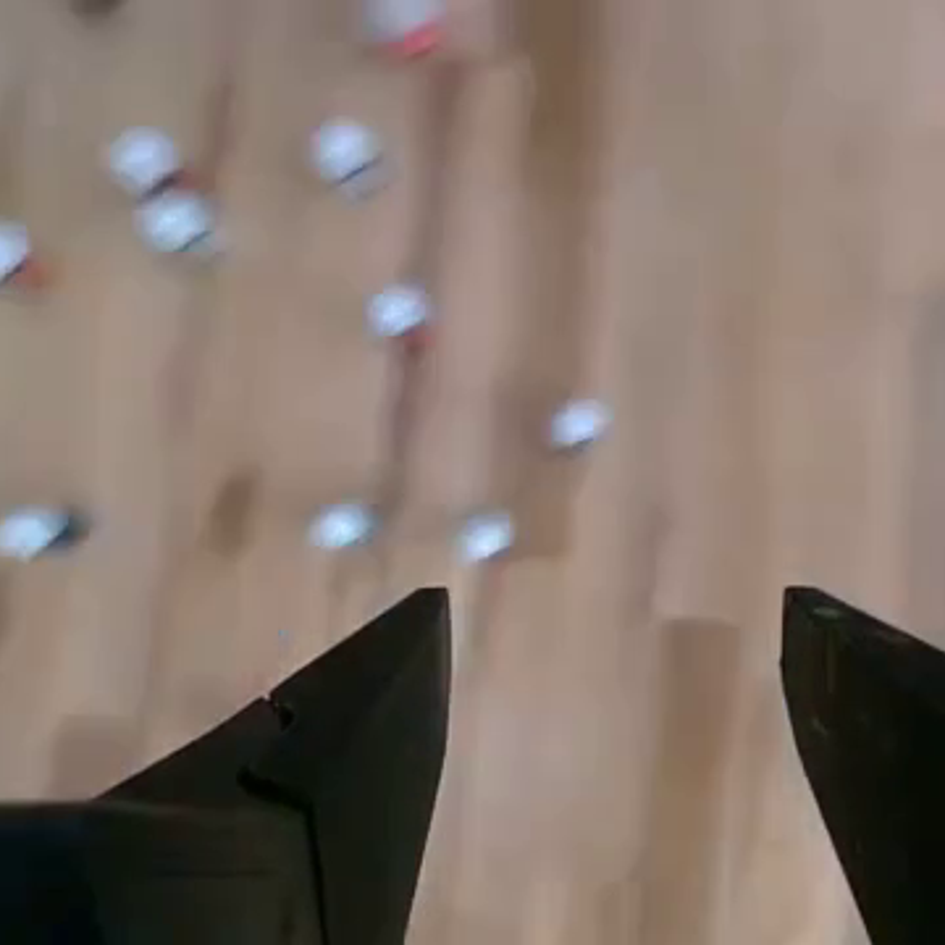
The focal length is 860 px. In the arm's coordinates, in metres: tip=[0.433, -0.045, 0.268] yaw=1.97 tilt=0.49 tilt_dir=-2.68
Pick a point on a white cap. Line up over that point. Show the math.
White cap: at (143, 156)
Spot straight below the gripper: (593, 601)
Gap right in the image: about -0.190 m
Gap up in the image: about 0.187 m
Image right, in the arm's axes = (cos(yaw), sin(yaw)) = (cos(1.97), sin(1.97)) = (-0.389, 0.921)
Image up, in the arm's axes = (-sin(yaw), cos(yaw)) = (-0.921, -0.389)
Move = gap right * image right + gap up * image up = -0.190 * (-0.389, 0.921) + 0.187 * (-0.921, -0.389) = (-0.098, -0.248) m
Target = tip + move = (0.433, -0.045) + (-0.098, -0.248) = (0.335, -0.293) m
Distance to move = sqrt((-0.098)^2 + (-0.248)^2) = 0.267 m
Lined up before the move (within 0.02 m)? 0.267 >= 0.02, so no
